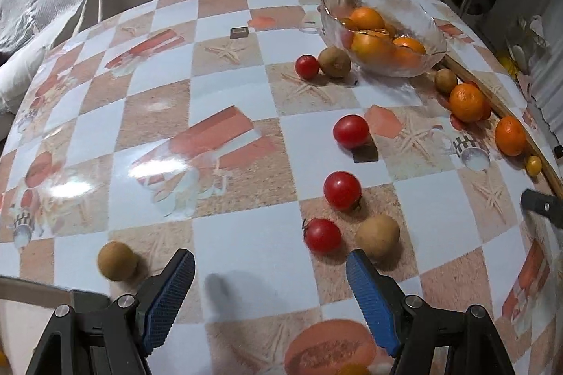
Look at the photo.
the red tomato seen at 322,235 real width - 2.0 centimeters
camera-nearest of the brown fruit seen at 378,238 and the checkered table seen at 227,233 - the brown fruit
